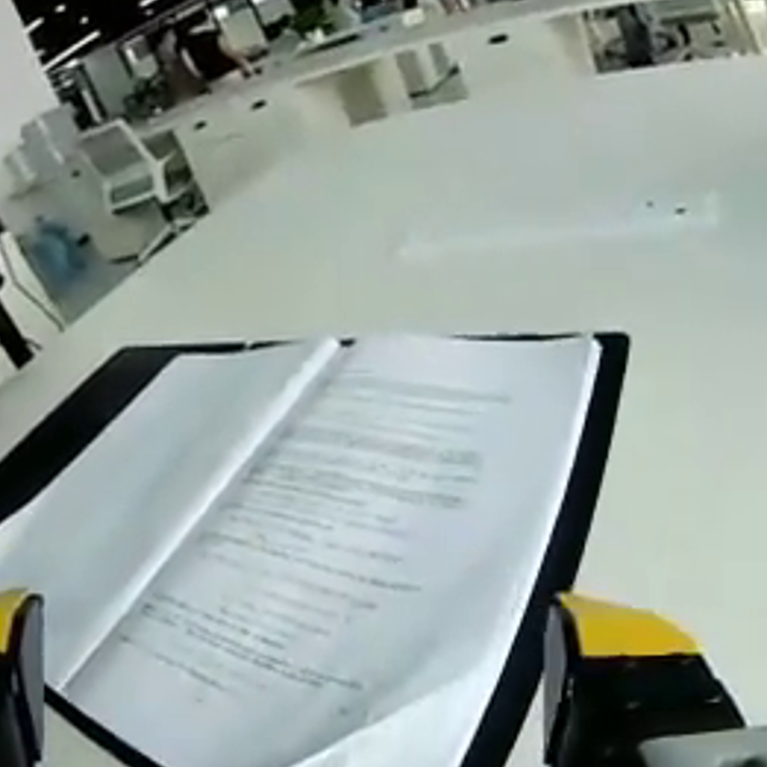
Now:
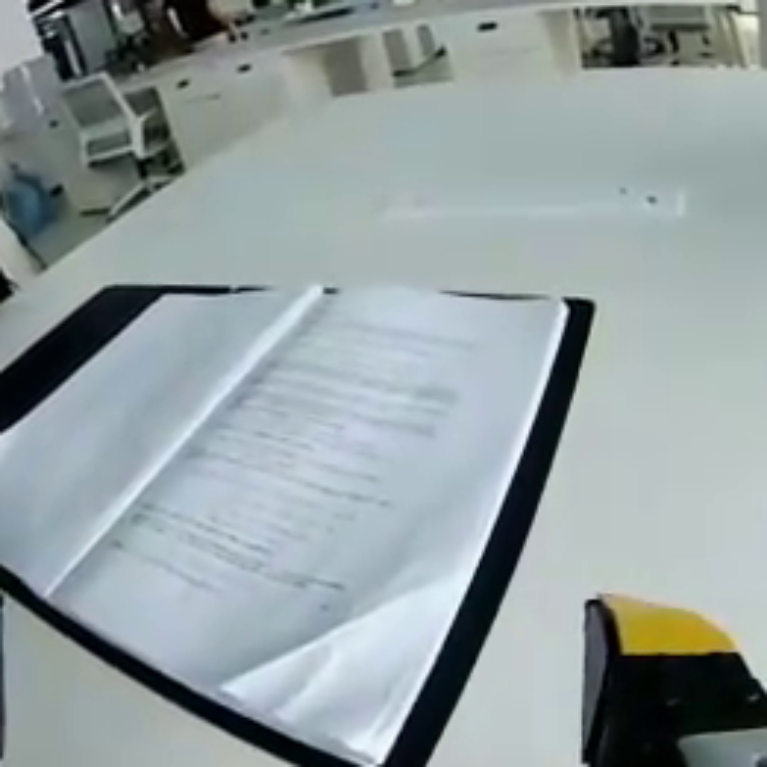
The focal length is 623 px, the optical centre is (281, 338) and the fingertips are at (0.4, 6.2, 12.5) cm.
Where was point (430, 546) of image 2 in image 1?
[457, 635]
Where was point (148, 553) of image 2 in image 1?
[158, 650]
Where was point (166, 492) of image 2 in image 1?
[175, 580]
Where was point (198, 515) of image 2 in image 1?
[209, 606]
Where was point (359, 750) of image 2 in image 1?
out of view
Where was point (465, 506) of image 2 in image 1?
[495, 586]
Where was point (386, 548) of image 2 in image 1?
[409, 639]
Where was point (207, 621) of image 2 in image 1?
[219, 726]
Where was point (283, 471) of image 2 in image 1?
[298, 555]
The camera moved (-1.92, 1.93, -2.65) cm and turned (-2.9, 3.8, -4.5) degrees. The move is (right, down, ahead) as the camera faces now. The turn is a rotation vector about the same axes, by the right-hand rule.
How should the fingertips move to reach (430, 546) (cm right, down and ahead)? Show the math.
In image 1: (457, 635)
Lens distortion: too large to triangulate
Depth: about 24.6 cm
Right of the camera: about 6.3 cm
Down from the camera: about 8.7 cm
Offset = (right, down, depth) - fingertips = (6.3, 8.7, 24.6) - (0.4, 6.2, 12.5) = (5.9, 2.5, 12.1) cm
Between the fingers? no
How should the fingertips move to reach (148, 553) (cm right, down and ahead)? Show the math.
In image 1: (158, 650)
Lens distortion: too large to triangulate
Depth: about 29.0 cm
Right of the camera: about -6.6 cm
Down from the camera: about 10.6 cm
Offset = (right, down, depth) - fingertips = (-6.6, 10.6, 29.0) - (0.4, 6.2, 12.5) = (-7.0, 4.4, 16.5) cm
Between the fingers? no
